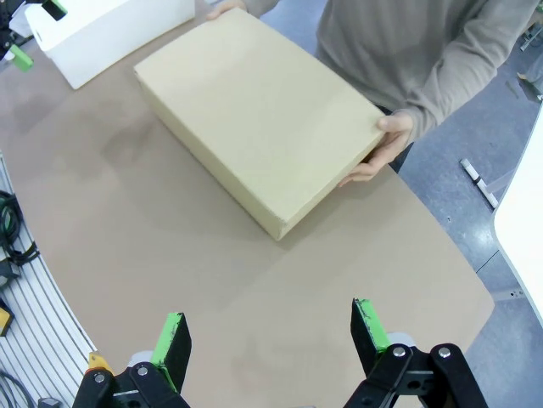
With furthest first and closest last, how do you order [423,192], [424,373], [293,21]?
[293,21], [423,192], [424,373]

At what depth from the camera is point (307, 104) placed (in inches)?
16.60

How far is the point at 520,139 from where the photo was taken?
1.794 metres

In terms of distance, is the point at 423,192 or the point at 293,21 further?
the point at 293,21

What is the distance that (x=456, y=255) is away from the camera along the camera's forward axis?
0.510 meters

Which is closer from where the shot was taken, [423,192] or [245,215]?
[245,215]

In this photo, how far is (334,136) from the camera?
0.410 m

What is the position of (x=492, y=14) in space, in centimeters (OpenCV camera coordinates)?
(35.4, -31.5, 32.2)

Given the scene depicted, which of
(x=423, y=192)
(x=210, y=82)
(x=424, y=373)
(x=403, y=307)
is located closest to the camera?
(x=424, y=373)

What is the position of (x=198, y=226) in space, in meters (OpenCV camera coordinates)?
(-0.115, 0.023, 0.481)

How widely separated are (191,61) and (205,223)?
257mm

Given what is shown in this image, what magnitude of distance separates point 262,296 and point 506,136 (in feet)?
7.625

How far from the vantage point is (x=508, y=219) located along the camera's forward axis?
0.550 meters

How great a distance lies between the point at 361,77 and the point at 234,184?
42.1 cm

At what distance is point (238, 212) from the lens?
19.47 inches

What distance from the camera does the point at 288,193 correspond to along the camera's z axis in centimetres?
38.2

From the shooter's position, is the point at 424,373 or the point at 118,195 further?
the point at 118,195

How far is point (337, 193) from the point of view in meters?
0.519

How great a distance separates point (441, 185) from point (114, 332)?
1726mm

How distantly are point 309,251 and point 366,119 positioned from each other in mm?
221

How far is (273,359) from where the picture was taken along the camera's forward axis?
433mm

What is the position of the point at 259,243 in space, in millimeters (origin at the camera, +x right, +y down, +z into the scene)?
(-17, 49, 483)

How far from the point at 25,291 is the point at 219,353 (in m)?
0.500
